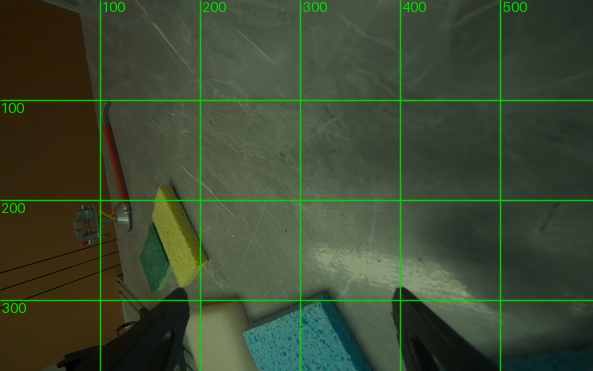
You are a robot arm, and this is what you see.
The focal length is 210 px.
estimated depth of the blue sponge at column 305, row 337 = 0.17 metres
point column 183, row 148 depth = 0.28 metres
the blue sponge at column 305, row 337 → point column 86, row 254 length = 0.72 metres
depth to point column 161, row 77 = 0.30 metres
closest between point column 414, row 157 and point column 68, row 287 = Point column 414, row 157
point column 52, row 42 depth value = 0.52 metres
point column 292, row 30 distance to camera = 0.16 metres
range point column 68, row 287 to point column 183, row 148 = 0.61 metres
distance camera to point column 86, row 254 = 0.58 metres
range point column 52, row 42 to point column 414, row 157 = 0.84 metres
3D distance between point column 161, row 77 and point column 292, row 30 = 0.24 metres
